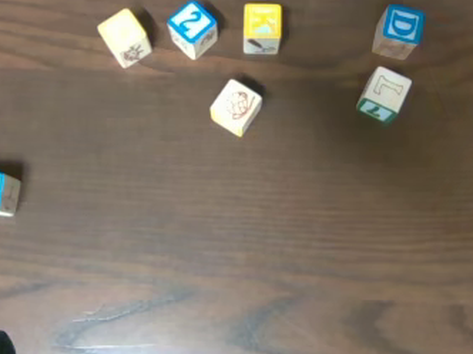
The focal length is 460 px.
Relative to the camera, the pale block near [235, 107] sits at a depth of 363 mm.
A grasp on the pale block near [235, 107] requires a jaw opening of about 33 mm.
